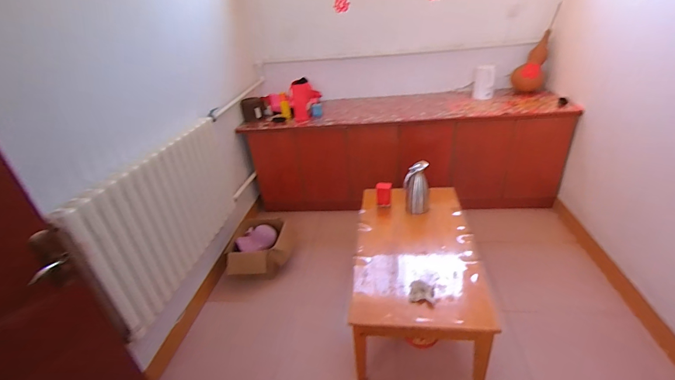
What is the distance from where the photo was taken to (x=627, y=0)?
188.3 cm

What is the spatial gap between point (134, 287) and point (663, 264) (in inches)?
96.11

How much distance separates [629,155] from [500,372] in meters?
1.457

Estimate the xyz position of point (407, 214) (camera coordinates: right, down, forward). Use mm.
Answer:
(427, 150, 1996)

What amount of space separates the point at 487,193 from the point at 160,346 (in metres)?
2.419

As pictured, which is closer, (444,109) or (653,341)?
(653,341)

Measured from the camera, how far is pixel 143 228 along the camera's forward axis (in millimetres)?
1375

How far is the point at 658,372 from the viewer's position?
1.427 meters

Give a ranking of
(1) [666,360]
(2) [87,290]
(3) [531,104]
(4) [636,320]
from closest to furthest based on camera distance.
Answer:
(2) [87,290], (1) [666,360], (4) [636,320], (3) [531,104]

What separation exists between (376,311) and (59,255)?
1.120 m

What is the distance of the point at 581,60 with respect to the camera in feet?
7.376

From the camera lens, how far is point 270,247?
2.157m

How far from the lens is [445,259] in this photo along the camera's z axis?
163.9 centimetres

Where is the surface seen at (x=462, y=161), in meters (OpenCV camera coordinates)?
(0.951, -0.215, 2.500)

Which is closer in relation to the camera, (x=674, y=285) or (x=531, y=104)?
(x=674, y=285)

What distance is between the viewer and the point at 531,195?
2.550 metres

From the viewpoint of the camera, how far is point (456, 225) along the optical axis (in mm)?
1934

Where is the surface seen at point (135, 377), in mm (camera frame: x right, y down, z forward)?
(-819, 760, 1337)

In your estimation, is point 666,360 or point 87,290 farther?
point 666,360

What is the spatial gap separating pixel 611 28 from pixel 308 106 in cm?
200.6

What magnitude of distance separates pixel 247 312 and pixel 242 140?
1238 millimetres

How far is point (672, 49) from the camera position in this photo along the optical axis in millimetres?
1675

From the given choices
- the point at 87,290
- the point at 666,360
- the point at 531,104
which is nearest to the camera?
the point at 87,290
